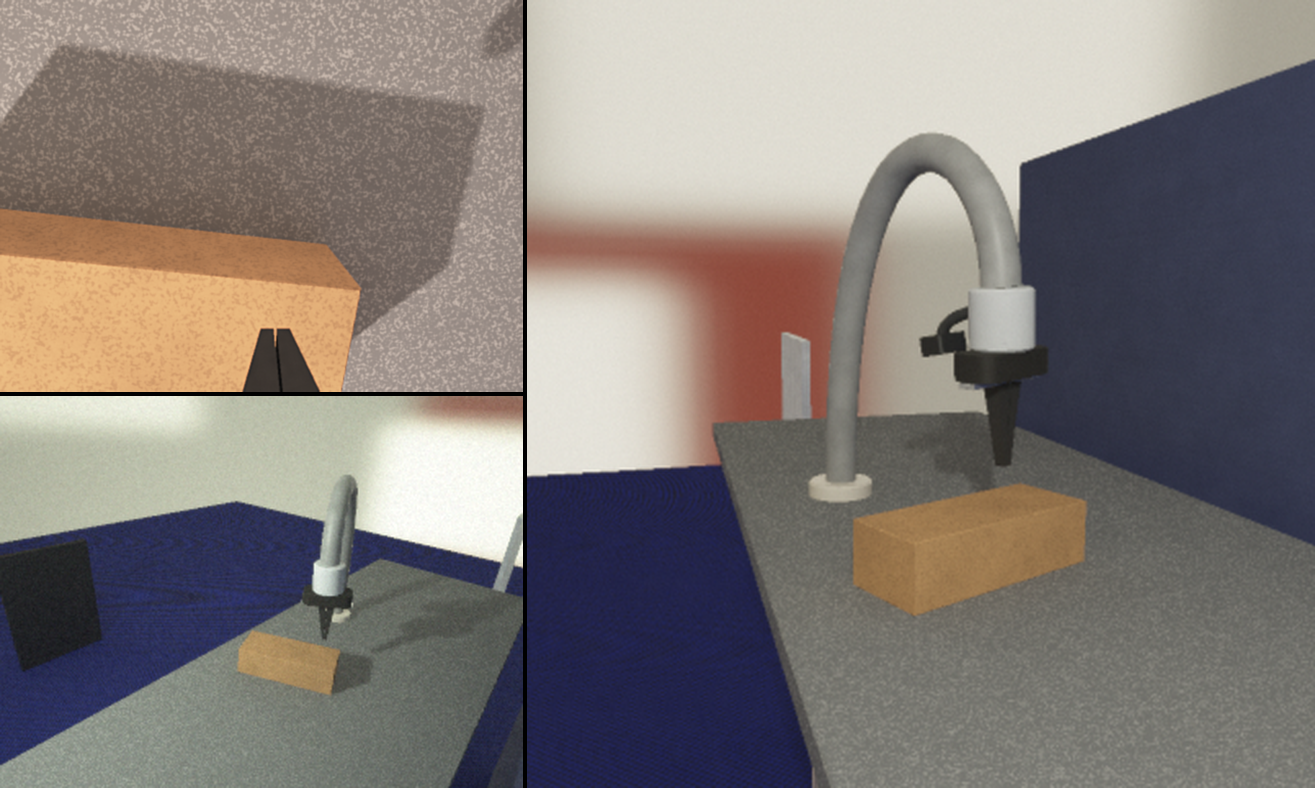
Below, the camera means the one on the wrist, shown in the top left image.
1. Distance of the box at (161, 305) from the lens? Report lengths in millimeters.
The box at (161, 305) sits about 154 millimeters away.
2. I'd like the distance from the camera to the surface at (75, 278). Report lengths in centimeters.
Maybe 15.0 centimeters.
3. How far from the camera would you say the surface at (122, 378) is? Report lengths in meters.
Roughly 0.159 meters from the viewpoint.
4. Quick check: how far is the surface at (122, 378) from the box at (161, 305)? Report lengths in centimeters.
Straight line: 4.0 centimeters.
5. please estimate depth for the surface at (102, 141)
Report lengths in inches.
8.1 inches.
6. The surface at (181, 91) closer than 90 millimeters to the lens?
no
